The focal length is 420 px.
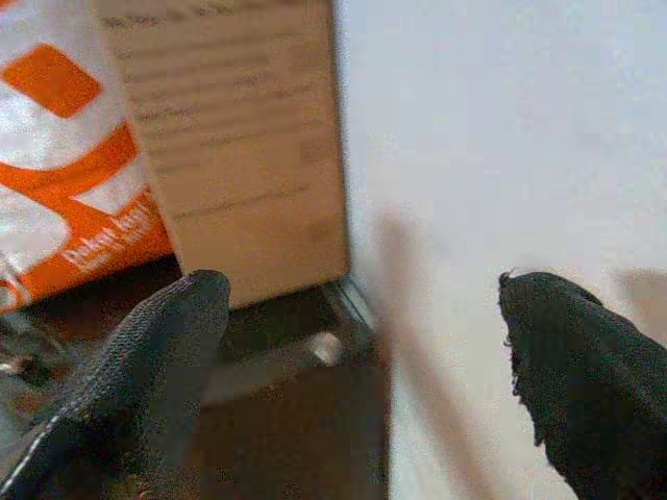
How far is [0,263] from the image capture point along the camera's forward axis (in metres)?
0.433

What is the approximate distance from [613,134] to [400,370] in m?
0.324

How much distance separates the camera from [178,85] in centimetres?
31.9

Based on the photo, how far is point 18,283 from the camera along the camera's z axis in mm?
448

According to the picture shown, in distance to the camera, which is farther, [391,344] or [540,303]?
[391,344]

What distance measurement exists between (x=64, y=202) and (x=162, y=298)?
0.428 meters

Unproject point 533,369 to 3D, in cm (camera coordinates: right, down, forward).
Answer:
(4.3, 2.7, 9.0)

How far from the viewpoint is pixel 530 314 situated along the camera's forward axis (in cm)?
9.1

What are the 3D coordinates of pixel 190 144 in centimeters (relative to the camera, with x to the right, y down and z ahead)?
(-11.7, -8.1, 34.6)

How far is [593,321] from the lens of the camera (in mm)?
75

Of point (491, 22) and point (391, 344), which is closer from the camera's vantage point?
point (491, 22)

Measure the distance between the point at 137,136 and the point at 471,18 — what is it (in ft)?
0.835

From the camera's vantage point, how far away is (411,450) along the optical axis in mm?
481

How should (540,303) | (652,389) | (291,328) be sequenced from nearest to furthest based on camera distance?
(652,389)
(540,303)
(291,328)

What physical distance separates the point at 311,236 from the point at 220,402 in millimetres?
180

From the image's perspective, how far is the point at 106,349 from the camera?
0.212 ft

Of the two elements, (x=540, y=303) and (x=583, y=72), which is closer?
(x=540, y=303)

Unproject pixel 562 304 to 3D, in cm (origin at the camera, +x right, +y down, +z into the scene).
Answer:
(4.5, 1.2, 8.3)

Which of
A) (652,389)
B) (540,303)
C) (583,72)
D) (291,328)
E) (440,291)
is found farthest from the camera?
(291,328)

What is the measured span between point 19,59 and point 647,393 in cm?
46.9

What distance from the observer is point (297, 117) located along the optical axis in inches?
14.40

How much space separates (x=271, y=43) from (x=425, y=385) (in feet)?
1.073

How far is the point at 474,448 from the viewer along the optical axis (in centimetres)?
34.7
